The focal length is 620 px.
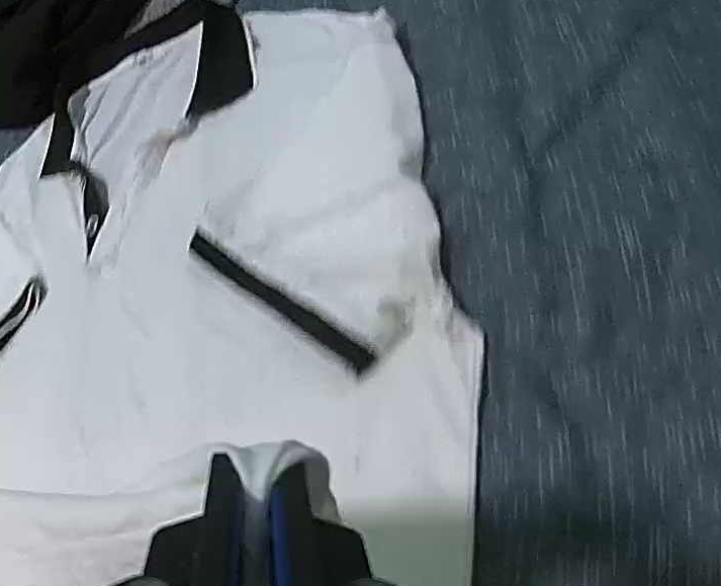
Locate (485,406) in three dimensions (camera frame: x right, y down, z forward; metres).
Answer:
(0.060, 0.052, 0.285)

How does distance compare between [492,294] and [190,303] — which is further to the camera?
[190,303]

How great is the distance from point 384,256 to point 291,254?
0.059m

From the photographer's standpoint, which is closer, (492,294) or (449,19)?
(492,294)

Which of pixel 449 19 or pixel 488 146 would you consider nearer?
pixel 488 146

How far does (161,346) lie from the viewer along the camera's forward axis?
0.365m

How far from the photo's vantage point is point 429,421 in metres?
0.282

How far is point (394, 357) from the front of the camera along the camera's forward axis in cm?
30.4

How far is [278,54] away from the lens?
442mm

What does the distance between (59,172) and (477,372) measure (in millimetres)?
411

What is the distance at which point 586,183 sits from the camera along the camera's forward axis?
306 mm

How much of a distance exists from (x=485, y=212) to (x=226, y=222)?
6.46 inches

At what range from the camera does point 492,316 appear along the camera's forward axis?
0.301 m

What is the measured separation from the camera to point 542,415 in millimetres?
271

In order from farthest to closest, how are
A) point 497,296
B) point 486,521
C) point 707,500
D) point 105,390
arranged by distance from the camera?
point 105,390 > point 497,296 > point 486,521 > point 707,500

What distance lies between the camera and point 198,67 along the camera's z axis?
1.483 ft

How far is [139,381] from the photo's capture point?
35.9 cm

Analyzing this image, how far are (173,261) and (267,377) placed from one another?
12.1cm

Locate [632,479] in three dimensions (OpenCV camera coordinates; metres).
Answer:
(0.119, 0.077, 0.241)

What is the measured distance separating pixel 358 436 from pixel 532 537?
0.315ft

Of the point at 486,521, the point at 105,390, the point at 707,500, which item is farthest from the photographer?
the point at 105,390

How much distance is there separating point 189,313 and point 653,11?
34.5 centimetres

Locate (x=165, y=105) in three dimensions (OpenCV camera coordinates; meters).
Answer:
(-0.154, -0.153, 0.471)
